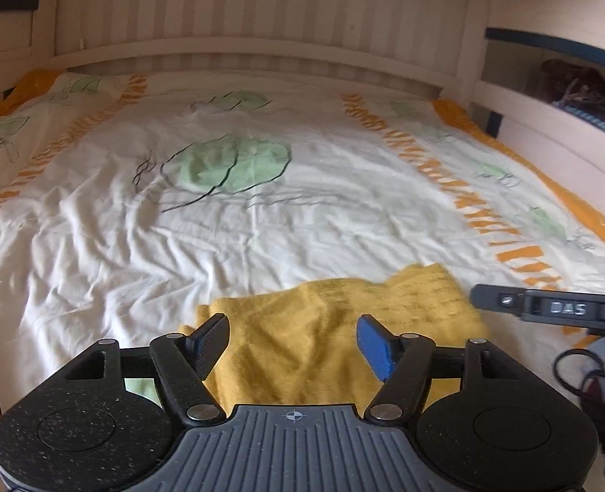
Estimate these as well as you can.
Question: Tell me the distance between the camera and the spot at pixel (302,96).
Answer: 1036 millimetres.

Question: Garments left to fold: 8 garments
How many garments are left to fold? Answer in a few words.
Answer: 8 garments

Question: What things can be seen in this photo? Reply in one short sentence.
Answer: A black gripper, a yellow cloth item, a white patterned bed cover, a pale bed frame, and a dark device with a cable are in view.

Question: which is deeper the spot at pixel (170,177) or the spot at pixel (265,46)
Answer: The spot at pixel (265,46).

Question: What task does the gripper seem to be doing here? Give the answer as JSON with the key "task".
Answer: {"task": "handling a yellow cloth item on a bed"}

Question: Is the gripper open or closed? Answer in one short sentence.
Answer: The gripper is open.

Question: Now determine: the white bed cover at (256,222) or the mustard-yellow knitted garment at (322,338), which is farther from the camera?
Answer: The white bed cover.

